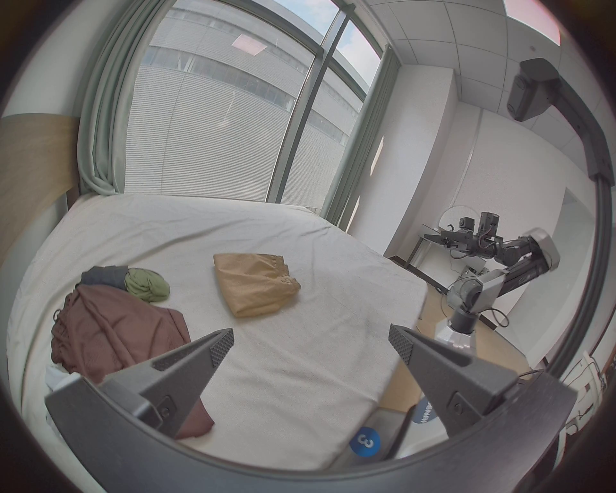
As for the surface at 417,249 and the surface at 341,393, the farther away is the surface at 417,249.
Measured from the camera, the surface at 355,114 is 1.70 m away.
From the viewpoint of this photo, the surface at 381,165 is 1.98 m away.
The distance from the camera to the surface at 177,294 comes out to 0.37 m.
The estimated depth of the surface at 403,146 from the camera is 1.74 m.
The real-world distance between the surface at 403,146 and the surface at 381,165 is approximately 0.38 m.
